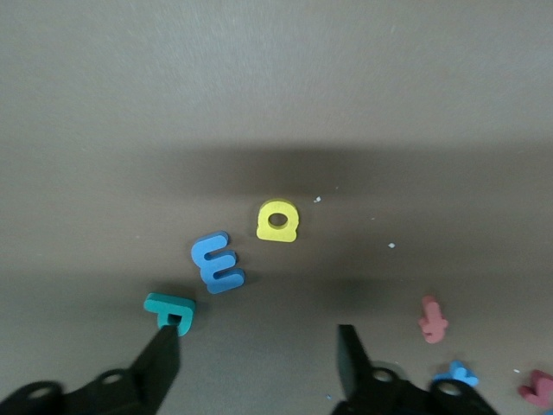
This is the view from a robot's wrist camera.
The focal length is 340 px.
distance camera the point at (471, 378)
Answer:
Approx. 0.245 m.
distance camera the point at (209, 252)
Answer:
Approx. 0.211 m.
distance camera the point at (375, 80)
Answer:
Approx. 0.184 m.
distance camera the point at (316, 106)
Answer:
Approx. 0.187 m.
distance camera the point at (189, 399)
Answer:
Approx. 0.245 m.
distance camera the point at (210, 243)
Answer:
Approx. 0.204 m.
